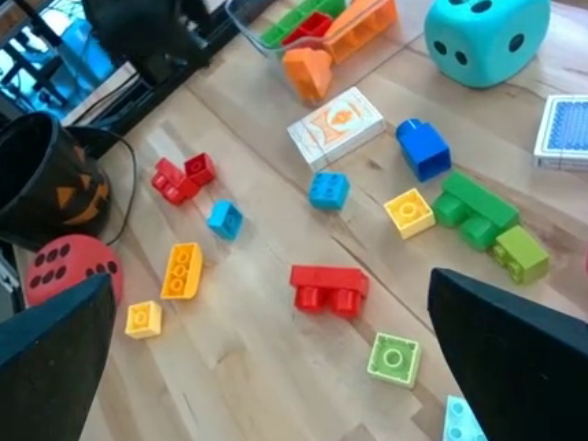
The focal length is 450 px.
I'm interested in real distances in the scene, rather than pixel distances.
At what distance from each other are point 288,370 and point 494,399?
12.88 inches

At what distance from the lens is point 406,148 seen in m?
0.434

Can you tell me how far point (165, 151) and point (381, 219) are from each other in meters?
0.341

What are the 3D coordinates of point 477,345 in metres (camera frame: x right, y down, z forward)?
(0.036, 0.025, 0.094)

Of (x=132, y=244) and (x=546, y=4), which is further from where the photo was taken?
(x=132, y=244)

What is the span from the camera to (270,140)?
1.814 feet

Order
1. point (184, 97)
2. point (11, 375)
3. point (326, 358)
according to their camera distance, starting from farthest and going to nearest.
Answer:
1. point (184, 97)
2. point (326, 358)
3. point (11, 375)

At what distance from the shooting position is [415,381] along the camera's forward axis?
1.175ft

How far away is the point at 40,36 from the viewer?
2.433 meters

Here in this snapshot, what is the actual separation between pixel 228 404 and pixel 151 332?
11.7 cm

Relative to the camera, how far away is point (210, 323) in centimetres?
45.2

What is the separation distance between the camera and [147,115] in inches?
27.26

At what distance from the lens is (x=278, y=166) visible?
1.727 ft

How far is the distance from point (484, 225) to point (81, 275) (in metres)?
0.395

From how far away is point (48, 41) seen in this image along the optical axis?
2473 mm

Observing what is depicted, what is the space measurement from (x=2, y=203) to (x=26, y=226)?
13.1 centimetres

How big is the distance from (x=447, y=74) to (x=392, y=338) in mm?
291

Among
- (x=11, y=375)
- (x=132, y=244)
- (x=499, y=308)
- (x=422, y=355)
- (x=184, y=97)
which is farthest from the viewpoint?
(x=184, y=97)

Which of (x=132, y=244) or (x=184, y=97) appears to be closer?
(x=132, y=244)

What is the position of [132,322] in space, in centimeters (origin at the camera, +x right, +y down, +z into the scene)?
(-17.5, 11.0, 46.5)

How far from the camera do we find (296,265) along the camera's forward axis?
41.2cm

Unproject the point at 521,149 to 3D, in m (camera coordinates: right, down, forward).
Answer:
(0.202, -0.063, 0.425)

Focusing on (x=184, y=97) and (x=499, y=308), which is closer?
(x=499, y=308)
